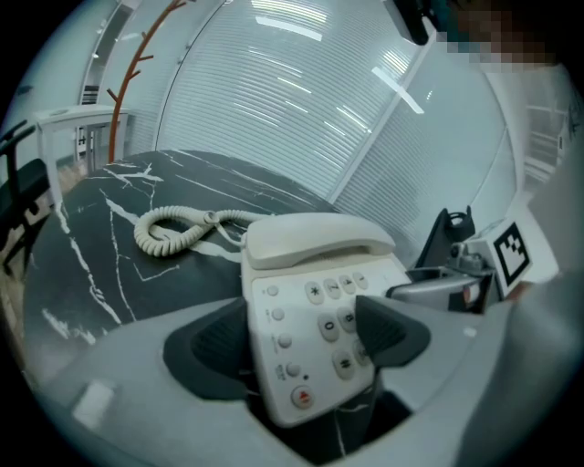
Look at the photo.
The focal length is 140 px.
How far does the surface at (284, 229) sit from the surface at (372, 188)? 79.6cm.
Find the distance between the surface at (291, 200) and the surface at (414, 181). 83.0cm.
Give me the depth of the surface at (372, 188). 71.0cm.
